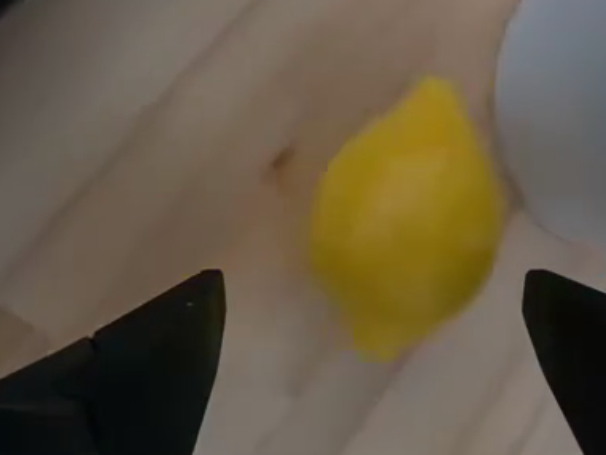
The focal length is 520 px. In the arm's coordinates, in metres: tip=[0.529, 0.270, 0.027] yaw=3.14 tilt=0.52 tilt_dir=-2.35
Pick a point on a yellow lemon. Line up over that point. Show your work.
Yellow lemon: pixel (406, 220)
Where the gripper would land: (363, 293)
Gap right in the image ≈ 0.009 m
Gap up in the image ≈ 0.016 m
Image right, in the arm's axes = (cos(yaw), sin(yaw)) = (cos(3.14), sin(3.14)) = (-1.000, 0.002)
Image up, in the arm's axes = (-sin(yaw), cos(yaw)) = (-0.002, -1.000)
Move = gap right × image right + gap up × image up = 0.009 × (-1.000, 0.002) + 0.016 × (-0.002, -1.000) = (-0.009, -0.016) m
New position = tip + move = (0.529, 0.270) + (-0.009, -0.016) = (0.520, 0.254) m
Distance to move = √((-0.009)² + (-0.016)²) = 0.018 m
Lined up to begin with (within 0.02 m)? 0.018 < 0.02, so yes
